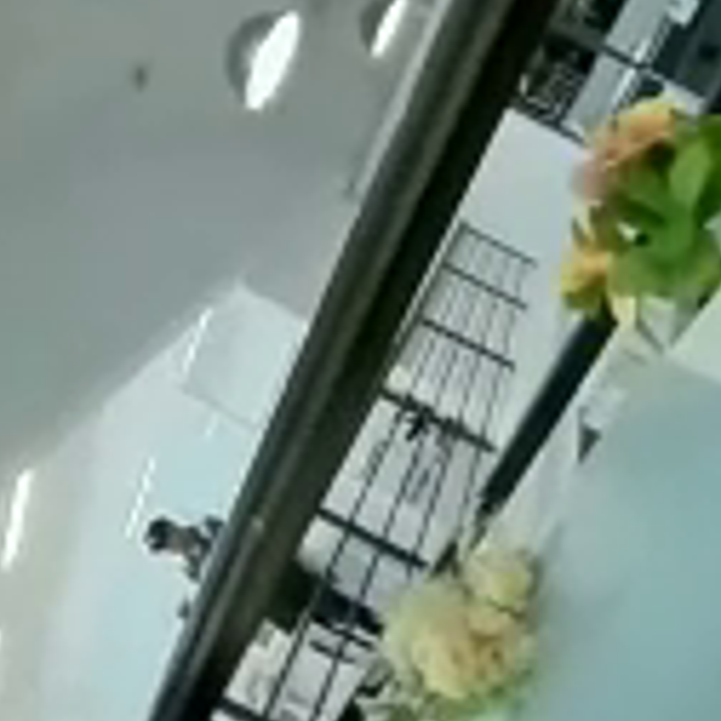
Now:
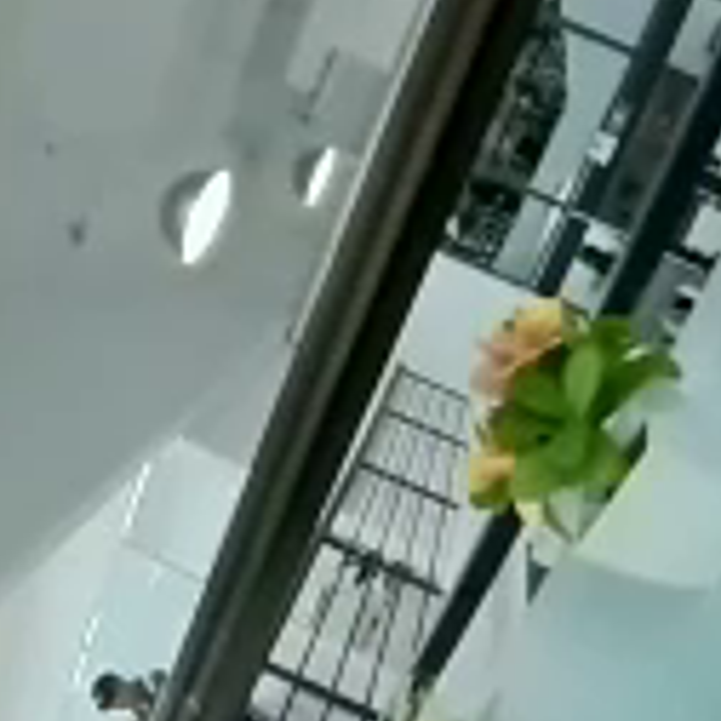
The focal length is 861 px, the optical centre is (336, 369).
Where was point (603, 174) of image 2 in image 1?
[682, 35]
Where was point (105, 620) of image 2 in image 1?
[162, 466]
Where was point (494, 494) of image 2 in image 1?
[590, 293]
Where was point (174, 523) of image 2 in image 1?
[233, 372]
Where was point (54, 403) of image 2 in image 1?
[116, 249]
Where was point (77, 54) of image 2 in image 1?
out of view
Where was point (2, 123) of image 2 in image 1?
out of view
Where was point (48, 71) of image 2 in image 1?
out of view
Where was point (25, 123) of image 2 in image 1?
out of view
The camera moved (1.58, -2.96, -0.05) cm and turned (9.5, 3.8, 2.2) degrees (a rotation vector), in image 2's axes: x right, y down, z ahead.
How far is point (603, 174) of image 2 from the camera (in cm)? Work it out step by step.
Match in image 1: (682, 35)
Lens distortion: too large to triangulate
Estimated depth: about 689.8 cm
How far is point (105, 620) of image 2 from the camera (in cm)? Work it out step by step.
Match in image 1: (162, 466)
Lens distortion: too large to triangulate
Estimated depth: about 601.4 cm
